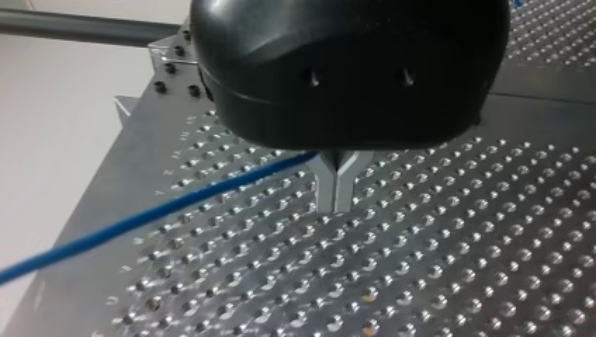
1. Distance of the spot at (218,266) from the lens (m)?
0.255 meters
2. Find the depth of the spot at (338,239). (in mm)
275 millimeters
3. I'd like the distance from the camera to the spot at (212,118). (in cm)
34.9 centimeters
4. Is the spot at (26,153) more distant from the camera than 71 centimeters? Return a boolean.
False
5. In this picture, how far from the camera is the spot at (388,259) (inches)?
10.5 inches
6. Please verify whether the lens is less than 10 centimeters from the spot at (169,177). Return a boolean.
False
